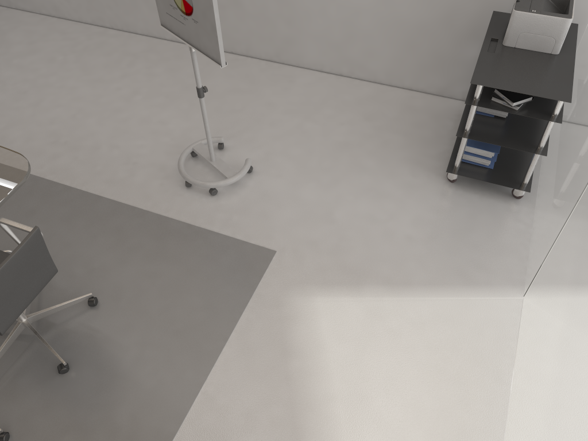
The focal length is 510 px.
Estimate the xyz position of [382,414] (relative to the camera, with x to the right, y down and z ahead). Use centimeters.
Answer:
(45, 99, 259)

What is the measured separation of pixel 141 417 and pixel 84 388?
37 centimetres

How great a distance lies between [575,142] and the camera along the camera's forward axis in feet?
9.39

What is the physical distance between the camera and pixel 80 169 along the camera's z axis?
12.7 ft

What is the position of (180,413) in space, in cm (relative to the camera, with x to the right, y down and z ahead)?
(-58, 99, 261)

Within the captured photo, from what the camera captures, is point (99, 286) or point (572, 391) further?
point (99, 286)

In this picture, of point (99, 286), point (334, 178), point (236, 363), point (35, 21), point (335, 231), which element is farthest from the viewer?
point (35, 21)

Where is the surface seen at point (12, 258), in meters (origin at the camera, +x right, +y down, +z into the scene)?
(-1.28, 0.17, 2.31)

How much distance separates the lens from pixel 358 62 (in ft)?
14.8

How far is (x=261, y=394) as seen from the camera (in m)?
2.67

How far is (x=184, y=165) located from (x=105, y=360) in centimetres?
153

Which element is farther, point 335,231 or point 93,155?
point 93,155

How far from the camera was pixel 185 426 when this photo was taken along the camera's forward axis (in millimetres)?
2574

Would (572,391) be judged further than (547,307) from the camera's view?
No

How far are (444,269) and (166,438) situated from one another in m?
1.88

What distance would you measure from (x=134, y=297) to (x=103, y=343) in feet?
1.07

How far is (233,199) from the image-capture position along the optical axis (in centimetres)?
364

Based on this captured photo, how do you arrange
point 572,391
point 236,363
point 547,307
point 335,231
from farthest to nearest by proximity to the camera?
point 335,231 → point 236,363 → point 547,307 → point 572,391

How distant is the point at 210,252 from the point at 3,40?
12.2 ft

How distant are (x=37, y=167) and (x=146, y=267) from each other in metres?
1.41

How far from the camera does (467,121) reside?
10.8 ft

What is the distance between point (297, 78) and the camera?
4.65 m

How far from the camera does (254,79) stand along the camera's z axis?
466 cm
